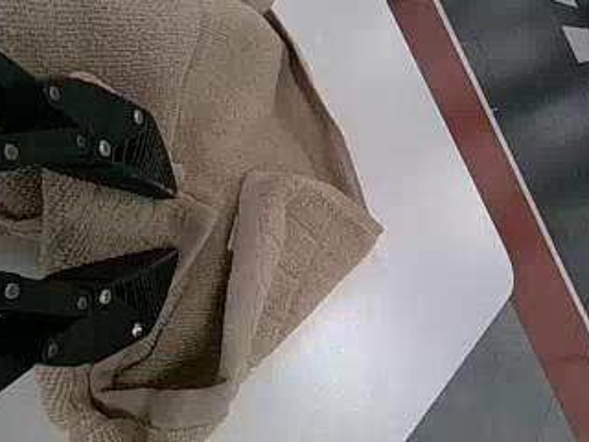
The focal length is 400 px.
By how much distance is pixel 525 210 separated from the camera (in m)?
2.633

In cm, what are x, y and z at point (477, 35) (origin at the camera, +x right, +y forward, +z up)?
(145.0, 307.3, 146.7)

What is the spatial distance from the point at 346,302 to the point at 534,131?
3623mm

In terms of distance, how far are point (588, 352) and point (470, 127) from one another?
170.6cm

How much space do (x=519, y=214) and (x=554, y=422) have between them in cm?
123.5

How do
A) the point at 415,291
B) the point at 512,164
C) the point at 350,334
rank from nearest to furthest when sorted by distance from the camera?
the point at 350,334 < the point at 415,291 < the point at 512,164

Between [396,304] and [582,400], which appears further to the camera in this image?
[582,400]

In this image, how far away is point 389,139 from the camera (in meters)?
0.401

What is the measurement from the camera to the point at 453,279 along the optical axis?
1.290 ft

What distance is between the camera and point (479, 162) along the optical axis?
7.921 feet

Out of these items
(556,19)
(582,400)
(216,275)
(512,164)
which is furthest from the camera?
(556,19)

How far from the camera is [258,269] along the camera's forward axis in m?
0.237

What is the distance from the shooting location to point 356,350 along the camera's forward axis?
0.980ft

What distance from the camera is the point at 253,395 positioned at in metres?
0.243

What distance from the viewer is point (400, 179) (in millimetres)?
392

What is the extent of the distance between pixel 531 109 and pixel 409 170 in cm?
364.5

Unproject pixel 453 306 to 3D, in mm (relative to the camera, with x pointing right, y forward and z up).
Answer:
(155, 382, -83)

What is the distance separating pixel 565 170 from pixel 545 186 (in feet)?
2.290

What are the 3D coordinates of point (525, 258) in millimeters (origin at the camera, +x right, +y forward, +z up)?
(1443, 2419, -236)

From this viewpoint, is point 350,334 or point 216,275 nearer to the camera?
point 216,275

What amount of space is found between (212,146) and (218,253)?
68 millimetres

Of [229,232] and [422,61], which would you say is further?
[422,61]

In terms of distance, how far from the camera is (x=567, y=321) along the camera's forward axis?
251.5cm
